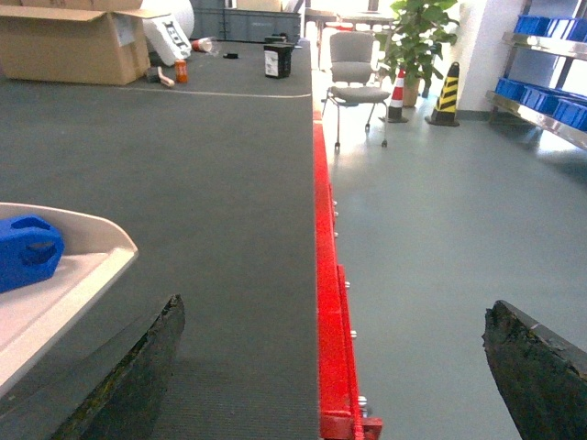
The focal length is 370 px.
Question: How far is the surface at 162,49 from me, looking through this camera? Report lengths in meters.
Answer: 1.716 meters.

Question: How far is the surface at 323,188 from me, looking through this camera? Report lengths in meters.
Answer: 0.747 meters.

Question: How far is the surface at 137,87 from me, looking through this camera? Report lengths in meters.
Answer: 1.386 meters.

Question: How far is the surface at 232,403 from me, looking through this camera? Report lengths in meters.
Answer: 0.338 meters.

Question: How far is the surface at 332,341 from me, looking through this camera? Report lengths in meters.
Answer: 0.410 meters.

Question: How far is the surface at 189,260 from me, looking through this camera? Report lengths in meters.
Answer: 0.520 meters.

